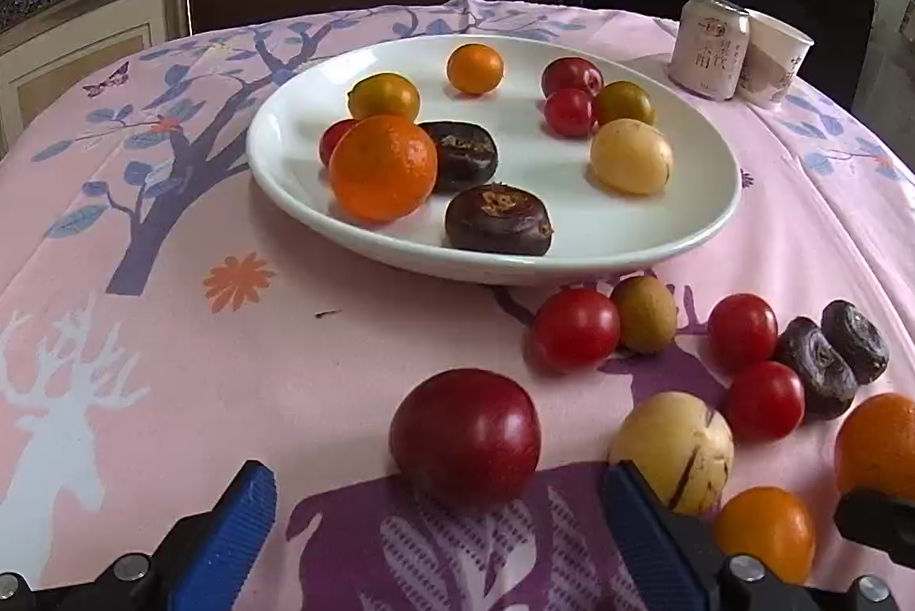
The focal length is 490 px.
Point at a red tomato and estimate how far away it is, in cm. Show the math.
Position in the image: (576, 323)
Edge pixels: (575, 287), (575, 369)
Apparent size = 369 - 287 = 82 px
Physical size ≈ 2.7 cm
Distance from the camera = focal length * physical size / apparent size = 490 * 2.7 / 82 = 16.1 cm
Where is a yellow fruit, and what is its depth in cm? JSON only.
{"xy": [385, 92], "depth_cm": 23.5}
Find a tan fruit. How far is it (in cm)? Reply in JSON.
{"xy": [674, 436], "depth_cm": 12.3}
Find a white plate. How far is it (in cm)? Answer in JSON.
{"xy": [603, 233], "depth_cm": 21.3}
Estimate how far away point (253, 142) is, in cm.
20.6
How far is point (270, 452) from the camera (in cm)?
15.2
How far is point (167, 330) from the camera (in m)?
0.181
